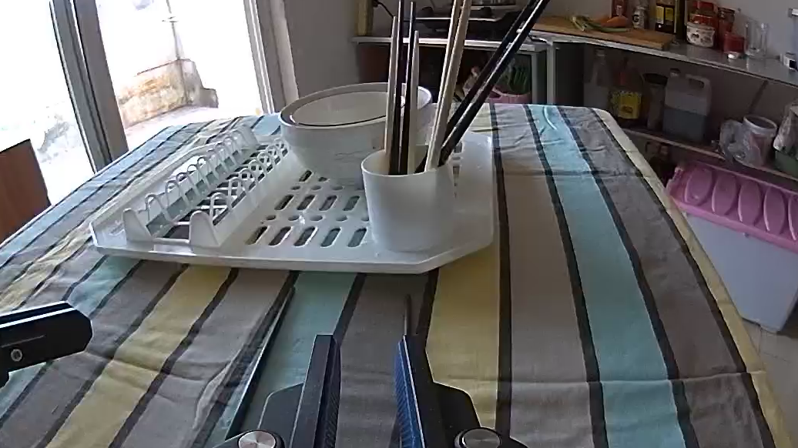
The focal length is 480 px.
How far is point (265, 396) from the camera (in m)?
0.255
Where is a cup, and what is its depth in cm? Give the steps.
Location: (411, 213)
Edges: (367, 201), (454, 201)
Size in the image = 454 − 367 = 87 px
Physical size ≈ 6.3 cm
Distance from the camera = focal length × physical size / size in the image = 480 × 6.3 / 87 = 34.8 cm
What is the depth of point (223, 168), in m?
0.545
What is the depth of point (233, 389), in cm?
26.1
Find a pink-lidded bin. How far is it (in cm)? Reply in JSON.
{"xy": [762, 234], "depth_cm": 91.5}
